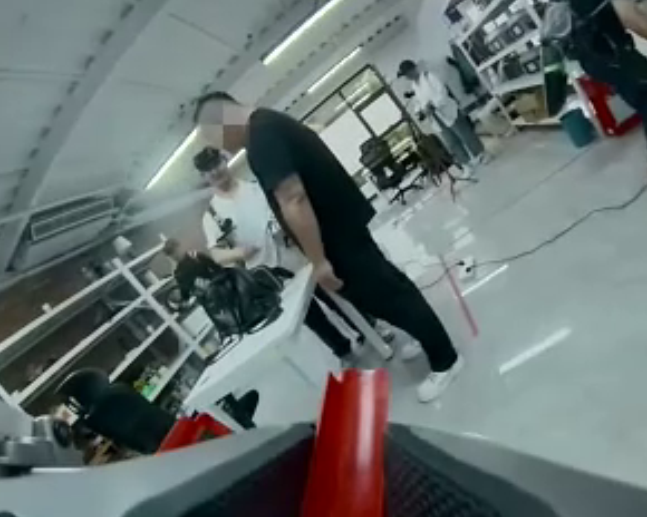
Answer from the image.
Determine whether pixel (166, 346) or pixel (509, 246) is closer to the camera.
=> pixel (509, 246)
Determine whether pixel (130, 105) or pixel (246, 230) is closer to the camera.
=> pixel (246, 230)
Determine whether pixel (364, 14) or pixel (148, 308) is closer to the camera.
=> pixel (148, 308)
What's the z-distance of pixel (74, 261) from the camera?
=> 12.0 feet
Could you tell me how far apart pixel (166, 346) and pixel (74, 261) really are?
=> 5.1 feet
